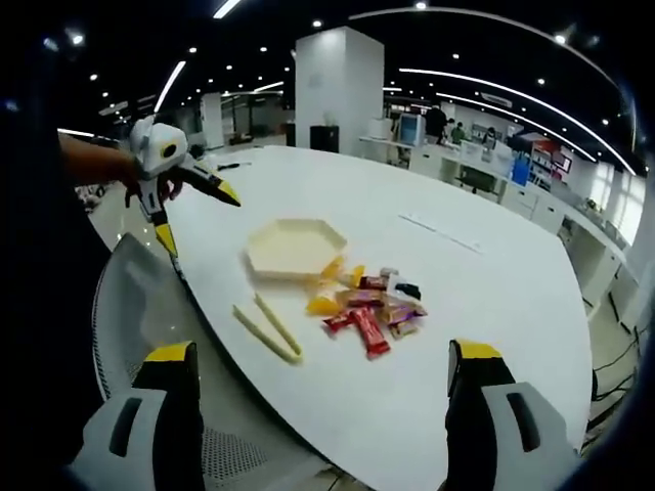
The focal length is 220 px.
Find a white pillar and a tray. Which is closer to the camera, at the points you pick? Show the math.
White pillar: pixel (331, 69), depth ≈ 229.5 cm
Tray: pixel (292, 248), depth ≈ 48.2 cm
Depths: 48.2 < 229.5
Closer: tray
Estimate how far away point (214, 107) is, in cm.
457.3
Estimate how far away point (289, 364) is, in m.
0.26
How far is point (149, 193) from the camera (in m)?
0.23
